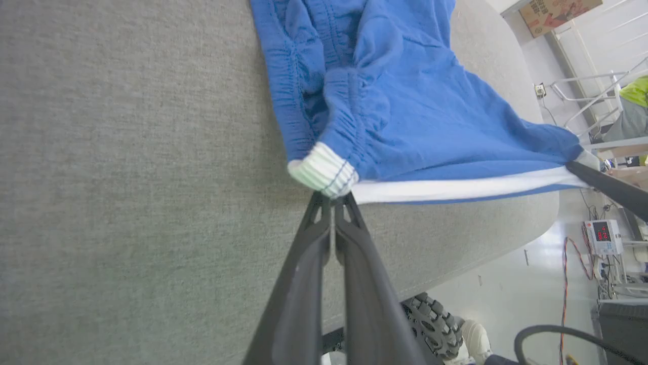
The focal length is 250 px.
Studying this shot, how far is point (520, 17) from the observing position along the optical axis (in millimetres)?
2058

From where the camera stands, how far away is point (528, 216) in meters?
0.354

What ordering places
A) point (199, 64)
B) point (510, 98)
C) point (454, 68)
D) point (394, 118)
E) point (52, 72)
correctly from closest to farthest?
point (52, 72) < point (199, 64) < point (394, 118) < point (454, 68) < point (510, 98)

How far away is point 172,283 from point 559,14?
3.047 metres

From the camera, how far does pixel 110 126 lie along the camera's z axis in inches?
4.29

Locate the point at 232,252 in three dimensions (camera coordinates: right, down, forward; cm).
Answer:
(-4.9, 4.3, 13.3)

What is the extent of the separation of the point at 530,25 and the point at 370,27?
9.435ft

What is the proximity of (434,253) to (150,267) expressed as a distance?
218mm

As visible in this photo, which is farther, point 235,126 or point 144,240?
point 235,126

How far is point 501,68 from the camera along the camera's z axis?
39.2cm

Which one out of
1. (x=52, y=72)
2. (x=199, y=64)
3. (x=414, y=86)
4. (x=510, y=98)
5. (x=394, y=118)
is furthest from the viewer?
(x=510, y=98)

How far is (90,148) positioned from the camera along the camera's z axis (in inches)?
4.11

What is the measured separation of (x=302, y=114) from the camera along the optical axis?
151mm

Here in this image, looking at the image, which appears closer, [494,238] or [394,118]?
[394,118]

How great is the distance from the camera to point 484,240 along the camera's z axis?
0.276 metres

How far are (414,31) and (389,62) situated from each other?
7.8 cm

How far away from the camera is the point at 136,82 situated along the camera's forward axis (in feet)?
0.382

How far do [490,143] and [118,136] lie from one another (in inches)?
11.19

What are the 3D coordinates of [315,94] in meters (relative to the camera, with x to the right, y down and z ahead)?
(-0.005, -0.051, 0.162)

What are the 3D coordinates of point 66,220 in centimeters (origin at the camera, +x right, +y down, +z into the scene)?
(-10.7, 2.0, 9.8)

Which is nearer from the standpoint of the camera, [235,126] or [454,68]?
[235,126]

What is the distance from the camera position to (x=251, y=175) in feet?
0.465

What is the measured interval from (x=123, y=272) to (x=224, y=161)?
68 millimetres
